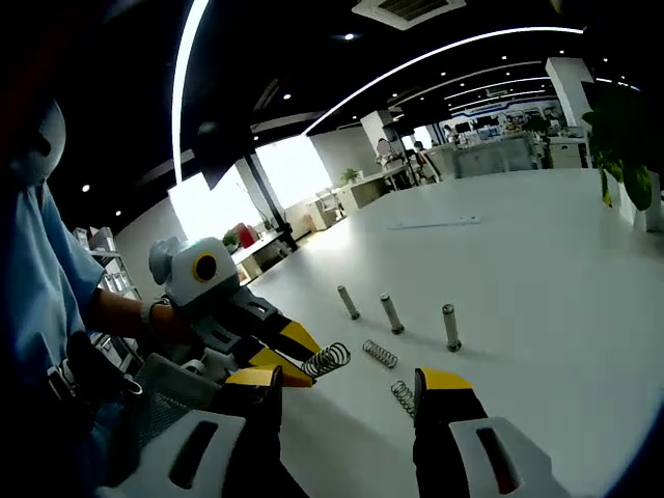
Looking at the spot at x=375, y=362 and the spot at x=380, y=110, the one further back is the spot at x=380, y=110.
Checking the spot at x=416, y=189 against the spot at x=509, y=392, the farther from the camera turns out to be the spot at x=416, y=189.
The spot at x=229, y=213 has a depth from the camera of 3.69 meters.
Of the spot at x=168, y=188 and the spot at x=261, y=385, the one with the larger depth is the spot at x=168, y=188.
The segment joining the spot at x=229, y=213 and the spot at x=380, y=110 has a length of 3.93 meters.
